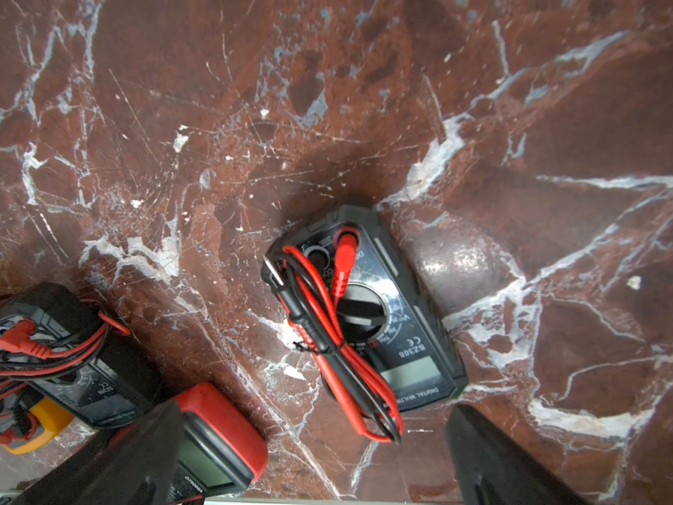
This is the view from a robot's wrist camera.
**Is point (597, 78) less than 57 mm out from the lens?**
No

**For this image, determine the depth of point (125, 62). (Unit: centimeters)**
13.6 cm

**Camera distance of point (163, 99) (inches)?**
5.6 in

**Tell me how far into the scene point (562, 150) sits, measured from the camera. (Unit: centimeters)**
13.4 cm

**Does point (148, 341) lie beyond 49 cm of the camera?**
No

